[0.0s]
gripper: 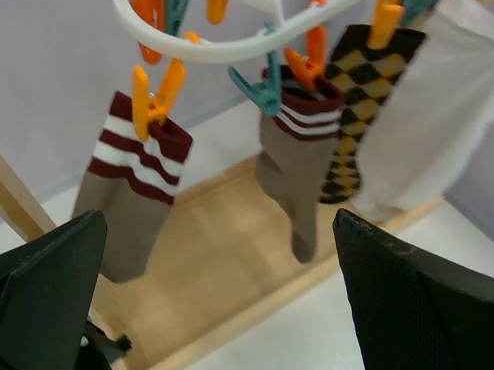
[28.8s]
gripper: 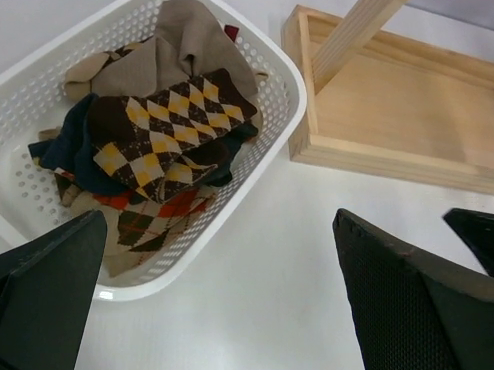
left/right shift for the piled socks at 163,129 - 1.9 inches left.
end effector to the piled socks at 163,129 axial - 7.0 inches.
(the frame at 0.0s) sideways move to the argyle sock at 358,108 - 5.6 inches right.
